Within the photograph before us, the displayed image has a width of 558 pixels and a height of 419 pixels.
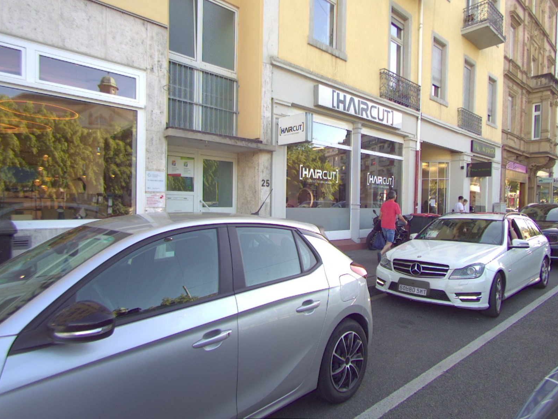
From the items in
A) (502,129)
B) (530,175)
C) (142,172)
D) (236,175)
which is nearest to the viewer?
(142,172)

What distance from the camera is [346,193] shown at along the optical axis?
9.99 meters

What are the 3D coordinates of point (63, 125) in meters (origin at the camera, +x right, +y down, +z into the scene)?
(-7.25, -2.73, 11.60)

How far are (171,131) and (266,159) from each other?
235cm

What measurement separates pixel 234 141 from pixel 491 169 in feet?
41.0

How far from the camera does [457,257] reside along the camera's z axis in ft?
16.1

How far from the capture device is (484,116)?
16386 mm

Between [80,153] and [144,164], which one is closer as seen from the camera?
[144,164]

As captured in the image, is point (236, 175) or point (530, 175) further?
point (530, 175)

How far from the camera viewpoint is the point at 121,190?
23.8 ft

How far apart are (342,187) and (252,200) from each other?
12.2 feet

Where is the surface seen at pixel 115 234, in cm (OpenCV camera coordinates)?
(-90, 13, 191)

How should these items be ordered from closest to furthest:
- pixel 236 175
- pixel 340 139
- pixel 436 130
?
pixel 236 175 < pixel 340 139 < pixel 436 130

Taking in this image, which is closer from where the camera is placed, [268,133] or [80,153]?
[268,133]

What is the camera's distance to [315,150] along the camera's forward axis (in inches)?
641

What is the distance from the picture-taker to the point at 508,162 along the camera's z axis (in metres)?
18.5

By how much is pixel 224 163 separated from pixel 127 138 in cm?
251

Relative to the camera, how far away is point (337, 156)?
10.4 m

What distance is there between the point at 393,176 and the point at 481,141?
723 cm

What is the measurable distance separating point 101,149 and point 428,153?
42.9 ft

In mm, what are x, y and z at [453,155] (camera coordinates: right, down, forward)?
(7780, -2321, 15464)

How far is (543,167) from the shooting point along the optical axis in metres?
22.4

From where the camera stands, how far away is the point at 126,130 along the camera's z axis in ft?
23.0
